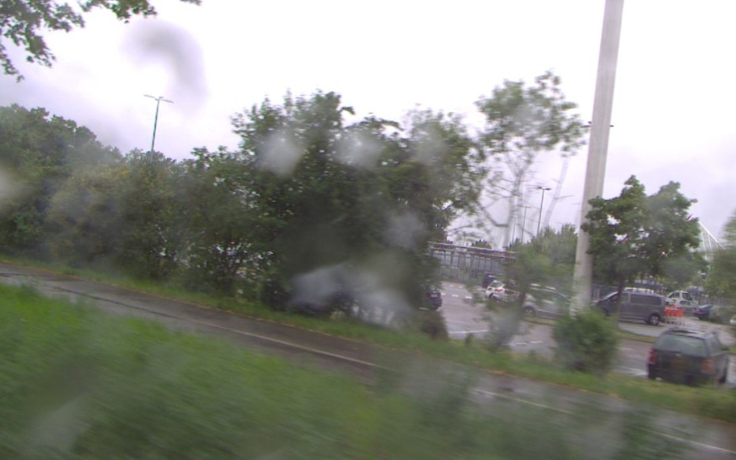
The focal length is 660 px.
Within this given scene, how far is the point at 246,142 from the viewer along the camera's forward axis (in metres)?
16.2

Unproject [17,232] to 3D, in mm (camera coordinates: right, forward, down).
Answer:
(-11090, 23072, 144)

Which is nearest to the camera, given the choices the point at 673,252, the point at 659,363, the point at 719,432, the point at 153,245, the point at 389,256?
the point at 719,432

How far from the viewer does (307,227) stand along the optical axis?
581 inches

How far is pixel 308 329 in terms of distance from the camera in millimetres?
13179

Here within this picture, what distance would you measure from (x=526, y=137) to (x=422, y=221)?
511cm

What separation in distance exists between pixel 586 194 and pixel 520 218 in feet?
63.3

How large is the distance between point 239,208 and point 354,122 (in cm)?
327

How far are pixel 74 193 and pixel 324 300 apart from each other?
362 inches

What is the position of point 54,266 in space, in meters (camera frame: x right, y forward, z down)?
(-9.19, 21.11, 1.09)

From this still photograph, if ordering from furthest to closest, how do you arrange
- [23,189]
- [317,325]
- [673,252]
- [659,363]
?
[673,252] → [23,189] → [659,363] → [317,325]

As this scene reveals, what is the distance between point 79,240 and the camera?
72.9 feet

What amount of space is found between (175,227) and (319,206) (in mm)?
7556

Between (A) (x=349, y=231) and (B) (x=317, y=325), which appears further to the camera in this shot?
(A) (x=349, y=231)

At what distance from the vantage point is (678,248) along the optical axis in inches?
1081

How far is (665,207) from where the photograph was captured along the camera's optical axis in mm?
28475

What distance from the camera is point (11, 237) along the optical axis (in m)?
24.4

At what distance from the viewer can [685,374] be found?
15.0m

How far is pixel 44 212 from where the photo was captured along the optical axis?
23095 millimetres

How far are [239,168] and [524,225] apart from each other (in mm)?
7137

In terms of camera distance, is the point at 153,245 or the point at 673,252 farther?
the point at 673,252

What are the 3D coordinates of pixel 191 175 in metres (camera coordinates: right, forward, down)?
(-4.45, 17.90, -1.32)

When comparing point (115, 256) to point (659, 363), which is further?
point (115, 256)
